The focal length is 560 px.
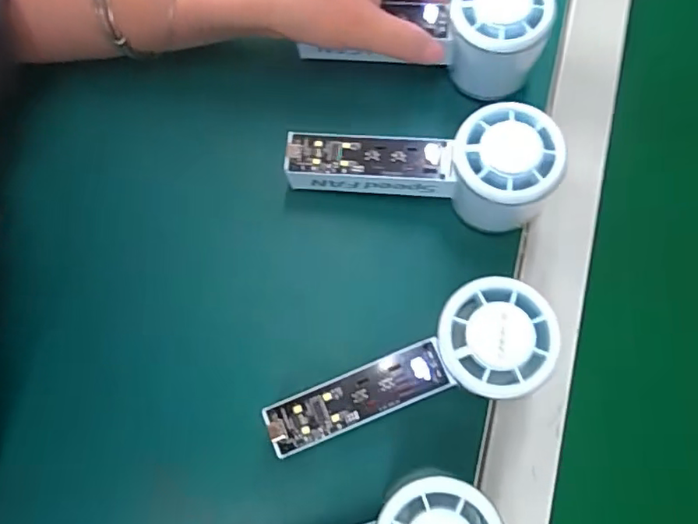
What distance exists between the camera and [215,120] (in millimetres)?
369

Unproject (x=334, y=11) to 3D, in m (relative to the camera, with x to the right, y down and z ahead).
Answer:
(-0.008, -0.135, 0.301)

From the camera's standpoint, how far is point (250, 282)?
37.0cm

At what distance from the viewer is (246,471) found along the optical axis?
1.155 feet

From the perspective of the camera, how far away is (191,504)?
342mm

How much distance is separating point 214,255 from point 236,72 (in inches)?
4.86

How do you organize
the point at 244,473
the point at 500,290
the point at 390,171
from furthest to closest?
the point at 244,473, the point at 390,171, the point at 500,290

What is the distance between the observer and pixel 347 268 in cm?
36.4

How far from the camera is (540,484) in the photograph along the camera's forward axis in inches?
12.13

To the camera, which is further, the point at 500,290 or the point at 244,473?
the point at 244,473

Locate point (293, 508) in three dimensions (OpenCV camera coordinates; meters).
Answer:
(-0.034, 0.152, 0.344)

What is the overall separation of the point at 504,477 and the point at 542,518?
0.091 feet

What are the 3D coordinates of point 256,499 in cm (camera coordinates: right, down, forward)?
(-5.7, 14.7, 34.6)

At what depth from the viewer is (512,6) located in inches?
12.48

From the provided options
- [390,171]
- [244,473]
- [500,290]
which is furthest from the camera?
[244,473]

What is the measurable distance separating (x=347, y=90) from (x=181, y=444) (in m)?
0.25

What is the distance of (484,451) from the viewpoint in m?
0.31

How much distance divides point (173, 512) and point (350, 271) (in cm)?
18.3

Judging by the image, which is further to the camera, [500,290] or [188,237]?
[188,237]

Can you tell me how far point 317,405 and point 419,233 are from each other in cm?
12.8

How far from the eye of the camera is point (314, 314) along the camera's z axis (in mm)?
371

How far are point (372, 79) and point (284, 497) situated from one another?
0.902 ft

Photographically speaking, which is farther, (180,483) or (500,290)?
(180,483)
